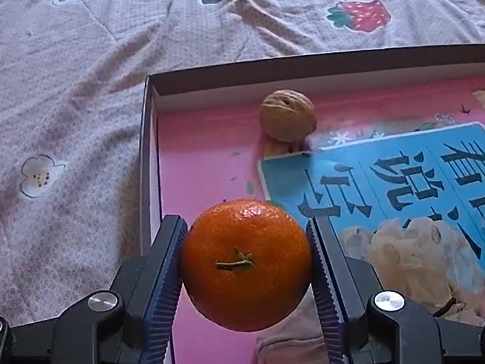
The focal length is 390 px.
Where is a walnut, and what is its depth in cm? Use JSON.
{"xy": [287, 113], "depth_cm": 22.8}
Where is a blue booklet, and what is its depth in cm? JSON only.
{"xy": [384, 171], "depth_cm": 22.2}
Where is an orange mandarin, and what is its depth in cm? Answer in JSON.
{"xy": [246, 263], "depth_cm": 9.6}
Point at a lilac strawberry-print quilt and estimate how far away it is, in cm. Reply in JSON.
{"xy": [1, 102], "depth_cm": 26.1}
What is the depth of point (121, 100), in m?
0.269
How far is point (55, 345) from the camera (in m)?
0.061
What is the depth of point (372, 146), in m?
0.237
